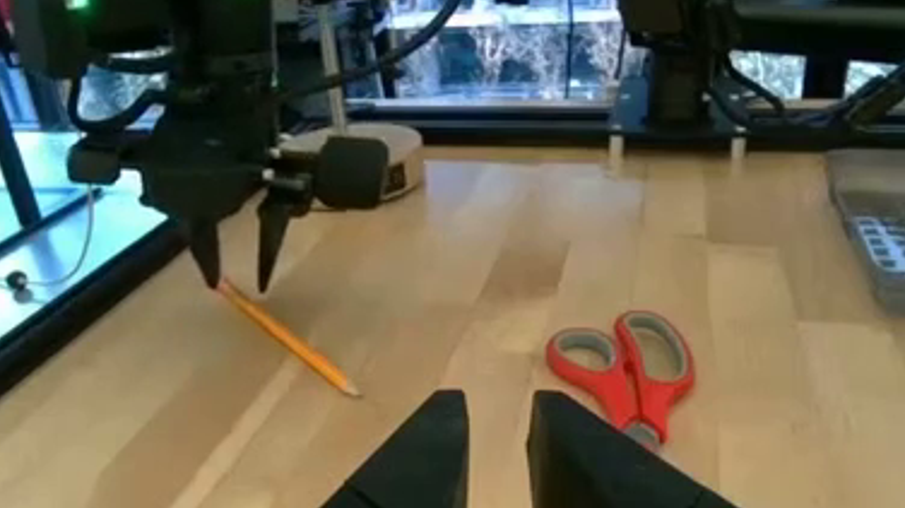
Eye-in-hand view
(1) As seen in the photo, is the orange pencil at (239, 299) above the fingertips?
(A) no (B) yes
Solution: B
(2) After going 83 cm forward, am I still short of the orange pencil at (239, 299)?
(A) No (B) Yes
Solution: A
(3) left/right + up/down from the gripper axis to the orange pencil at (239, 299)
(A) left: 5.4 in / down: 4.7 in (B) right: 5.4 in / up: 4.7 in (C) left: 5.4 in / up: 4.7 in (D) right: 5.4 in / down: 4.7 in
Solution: A
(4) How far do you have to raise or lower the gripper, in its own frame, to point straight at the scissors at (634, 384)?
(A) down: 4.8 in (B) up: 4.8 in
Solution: A
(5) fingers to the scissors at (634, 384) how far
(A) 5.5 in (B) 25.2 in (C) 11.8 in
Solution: C
